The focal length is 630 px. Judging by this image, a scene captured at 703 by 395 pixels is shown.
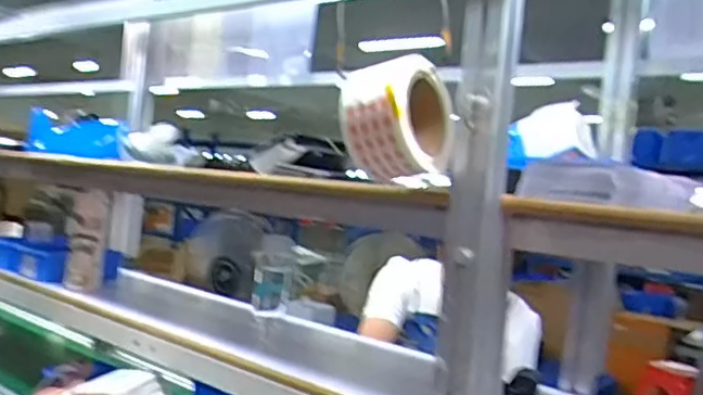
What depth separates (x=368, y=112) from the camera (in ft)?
1.97

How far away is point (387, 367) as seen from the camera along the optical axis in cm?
101.2

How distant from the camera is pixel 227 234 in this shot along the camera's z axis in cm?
215.5

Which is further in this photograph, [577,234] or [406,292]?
[406,292]

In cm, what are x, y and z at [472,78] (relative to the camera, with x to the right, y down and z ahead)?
(11.8, -11.6, 61.3)

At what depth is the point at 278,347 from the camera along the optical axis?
1.12 meters

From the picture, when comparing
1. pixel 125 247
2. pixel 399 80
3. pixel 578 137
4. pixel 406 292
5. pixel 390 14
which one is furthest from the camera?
pixel 125 247

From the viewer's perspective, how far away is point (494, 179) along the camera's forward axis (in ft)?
1.99

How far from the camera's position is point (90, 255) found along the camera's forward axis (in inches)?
47.96

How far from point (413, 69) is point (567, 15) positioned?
557mm

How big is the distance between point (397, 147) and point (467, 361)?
21.6 cm

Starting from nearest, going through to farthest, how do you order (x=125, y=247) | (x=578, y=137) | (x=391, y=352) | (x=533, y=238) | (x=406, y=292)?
(x=533, y=238) < (x=578, y=137) < (x=391, y=352) < (x=406, y=292) < (x=125, y=247)

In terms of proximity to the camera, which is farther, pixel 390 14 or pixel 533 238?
pixel 390 14

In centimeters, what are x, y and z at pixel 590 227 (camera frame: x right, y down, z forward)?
(23.6, 2.9, 61.9)

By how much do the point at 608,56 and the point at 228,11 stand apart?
3.035 feet

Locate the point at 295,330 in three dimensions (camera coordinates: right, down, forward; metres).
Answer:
(-0.100, 0.237, 1.116)

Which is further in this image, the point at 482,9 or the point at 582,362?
the point at 582,362

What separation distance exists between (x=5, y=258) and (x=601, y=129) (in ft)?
3.94

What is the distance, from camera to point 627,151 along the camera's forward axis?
911 mm

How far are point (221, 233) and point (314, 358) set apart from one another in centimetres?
115.0

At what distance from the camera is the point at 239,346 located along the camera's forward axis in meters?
1.17

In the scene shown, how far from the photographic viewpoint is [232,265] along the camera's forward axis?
2054 mm
